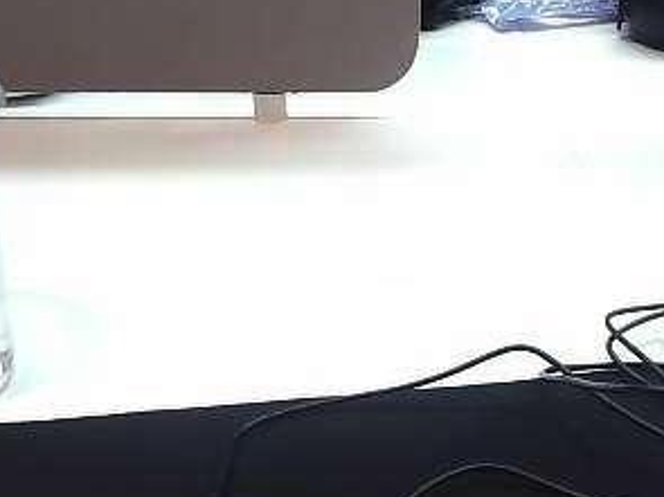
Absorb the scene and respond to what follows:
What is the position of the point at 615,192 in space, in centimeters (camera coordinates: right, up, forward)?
(16.8, 3.3, 61.0)

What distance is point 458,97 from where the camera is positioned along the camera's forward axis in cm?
78.7

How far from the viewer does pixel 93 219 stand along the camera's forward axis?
58.3 centimetres

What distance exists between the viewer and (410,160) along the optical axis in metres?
0.661

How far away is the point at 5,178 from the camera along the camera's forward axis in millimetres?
639

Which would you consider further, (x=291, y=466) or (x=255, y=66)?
(x=255, y=66)

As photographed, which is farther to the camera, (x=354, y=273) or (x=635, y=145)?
(x=635, y=145)

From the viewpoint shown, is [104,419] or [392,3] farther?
[392,3]

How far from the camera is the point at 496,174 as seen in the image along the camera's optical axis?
0.639 meters

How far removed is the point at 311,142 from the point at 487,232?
0.176 meters

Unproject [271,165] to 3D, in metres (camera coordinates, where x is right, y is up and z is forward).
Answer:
(-0.039, 0.053, 0.659)

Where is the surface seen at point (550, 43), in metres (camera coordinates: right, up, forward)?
(0.193, 0.180, 0.925)

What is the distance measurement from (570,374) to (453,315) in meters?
0.074

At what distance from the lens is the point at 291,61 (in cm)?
71.4

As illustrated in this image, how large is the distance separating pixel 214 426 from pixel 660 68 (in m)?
0.595

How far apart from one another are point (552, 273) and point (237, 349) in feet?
0.555

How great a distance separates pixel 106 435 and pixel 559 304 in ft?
0.730

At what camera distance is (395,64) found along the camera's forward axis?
718 millimetres

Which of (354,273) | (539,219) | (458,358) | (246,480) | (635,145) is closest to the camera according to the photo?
(246,480)

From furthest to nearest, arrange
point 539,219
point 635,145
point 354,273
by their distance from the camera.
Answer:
1. point 635,145
2. point 539,219
3. point 354,273

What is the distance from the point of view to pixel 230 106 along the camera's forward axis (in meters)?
0.766

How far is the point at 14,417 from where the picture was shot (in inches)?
15.92

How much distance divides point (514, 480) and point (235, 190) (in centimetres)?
31.4
